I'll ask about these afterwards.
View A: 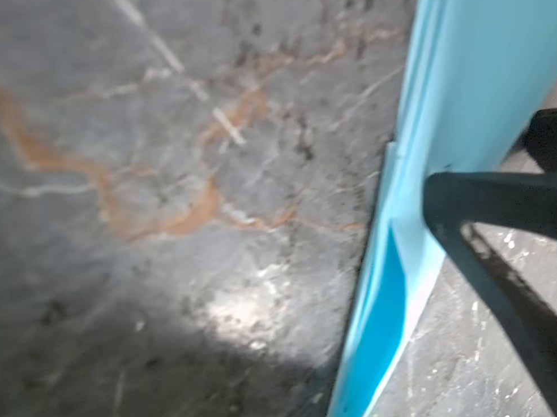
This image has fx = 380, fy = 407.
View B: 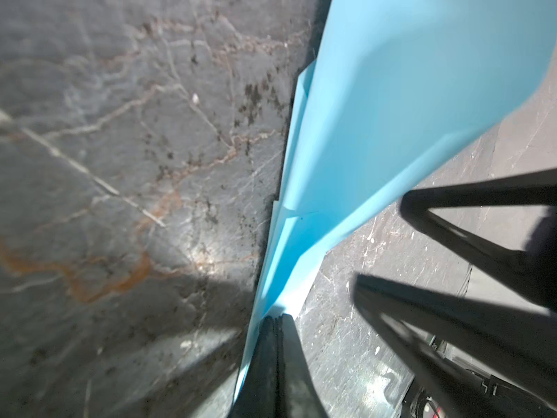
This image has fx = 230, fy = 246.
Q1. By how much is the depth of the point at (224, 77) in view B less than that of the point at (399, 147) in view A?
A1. 2.6 centimeters

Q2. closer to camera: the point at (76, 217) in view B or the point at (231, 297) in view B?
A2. the point at (76, 217) in view B

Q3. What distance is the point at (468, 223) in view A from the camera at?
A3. roughly 8.4 centimeters

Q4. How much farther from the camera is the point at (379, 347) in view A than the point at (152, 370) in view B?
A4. 2.8 centimeters

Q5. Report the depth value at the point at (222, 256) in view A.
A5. roughly 7.0 centimeters

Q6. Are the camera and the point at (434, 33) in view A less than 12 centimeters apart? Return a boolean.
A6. true

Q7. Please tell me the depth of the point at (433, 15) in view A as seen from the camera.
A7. roughly 8.6 centimeters

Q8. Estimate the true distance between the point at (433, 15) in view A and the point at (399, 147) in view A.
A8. roughly 3.0 centimeters

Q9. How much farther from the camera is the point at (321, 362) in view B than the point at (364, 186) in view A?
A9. 5.3 centimeters

